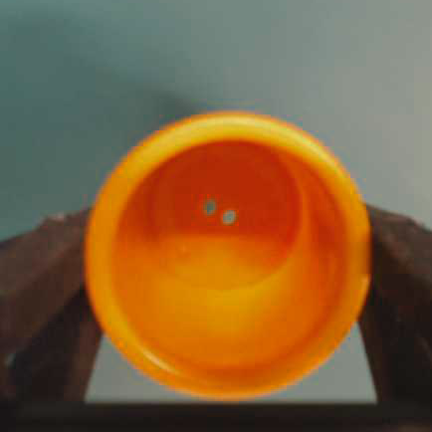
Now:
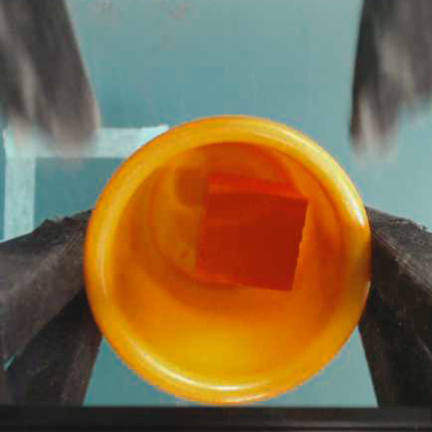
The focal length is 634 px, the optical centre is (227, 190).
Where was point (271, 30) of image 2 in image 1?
out of view
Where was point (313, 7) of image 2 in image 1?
out of view
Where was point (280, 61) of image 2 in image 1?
out of view
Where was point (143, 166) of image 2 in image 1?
moved
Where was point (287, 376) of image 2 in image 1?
moved
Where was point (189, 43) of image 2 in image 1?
out of view
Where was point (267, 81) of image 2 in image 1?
out of view
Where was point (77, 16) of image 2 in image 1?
out of view
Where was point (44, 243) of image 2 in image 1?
on the gripper
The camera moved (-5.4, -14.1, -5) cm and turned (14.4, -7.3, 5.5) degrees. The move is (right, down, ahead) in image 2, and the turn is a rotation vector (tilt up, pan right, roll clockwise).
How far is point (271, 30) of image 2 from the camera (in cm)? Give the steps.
Match in image 1: out of view, so can't triangulate
Estimated depth ≈ 25.3 cm
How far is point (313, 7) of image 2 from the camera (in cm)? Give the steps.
Match in image 1: out of view, so can't triangulate
Estimated depth ≈ 25.3 cm
